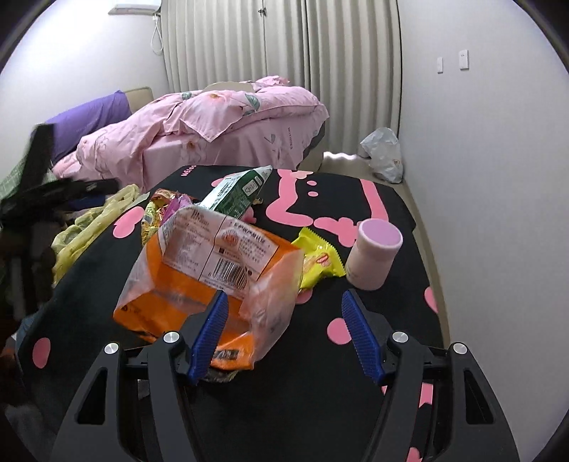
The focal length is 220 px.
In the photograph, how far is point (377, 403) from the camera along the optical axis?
0.443ft

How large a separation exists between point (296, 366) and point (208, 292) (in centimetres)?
9.9

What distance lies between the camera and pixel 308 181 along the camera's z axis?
1.438 ft

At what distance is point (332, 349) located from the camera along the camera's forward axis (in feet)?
0.59

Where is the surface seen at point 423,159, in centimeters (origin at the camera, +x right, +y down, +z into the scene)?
(86.9, -49.9, 111.4)

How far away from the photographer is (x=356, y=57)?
1.45 m

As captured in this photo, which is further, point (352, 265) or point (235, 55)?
point (235, 55)

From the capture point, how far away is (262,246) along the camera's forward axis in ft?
0.58

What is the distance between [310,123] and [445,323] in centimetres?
114.1

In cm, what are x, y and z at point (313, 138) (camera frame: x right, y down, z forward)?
(16.8, -60.5, 121.4)

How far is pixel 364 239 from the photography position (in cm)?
20.7

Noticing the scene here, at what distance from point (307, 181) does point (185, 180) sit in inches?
10.38

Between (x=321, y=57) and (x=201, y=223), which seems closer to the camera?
(x=201, y=223)

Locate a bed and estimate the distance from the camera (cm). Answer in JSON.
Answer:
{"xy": [228, 142], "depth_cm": 50.8}

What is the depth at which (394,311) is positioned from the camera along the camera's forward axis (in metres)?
0.21

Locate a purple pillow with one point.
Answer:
[92, 114]

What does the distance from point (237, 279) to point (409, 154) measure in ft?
5.67

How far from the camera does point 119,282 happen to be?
0.731 ft

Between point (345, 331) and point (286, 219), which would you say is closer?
point (345, 331)
